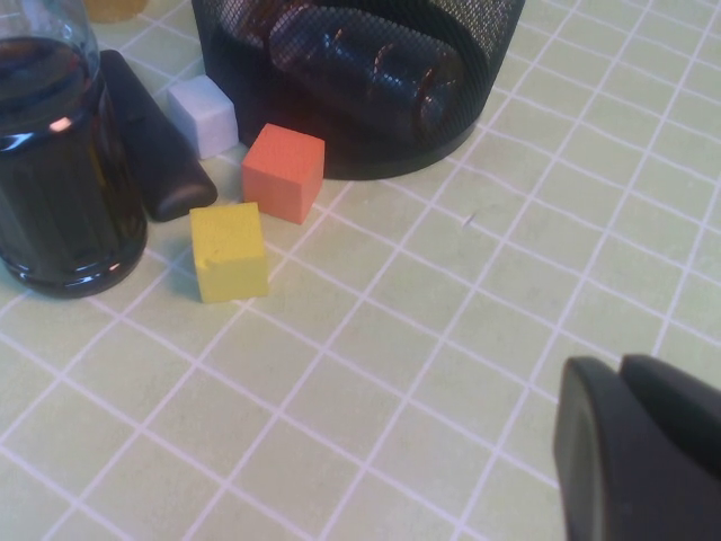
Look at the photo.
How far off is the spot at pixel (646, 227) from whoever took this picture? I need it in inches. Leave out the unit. 16.4
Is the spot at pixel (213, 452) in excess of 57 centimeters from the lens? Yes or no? no
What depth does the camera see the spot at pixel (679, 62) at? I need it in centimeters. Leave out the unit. 51.0
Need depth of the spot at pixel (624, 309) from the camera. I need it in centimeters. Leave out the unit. 38.0
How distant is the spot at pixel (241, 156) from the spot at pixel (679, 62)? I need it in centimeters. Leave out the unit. 33.3
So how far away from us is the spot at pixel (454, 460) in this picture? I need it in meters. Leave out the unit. 0.324
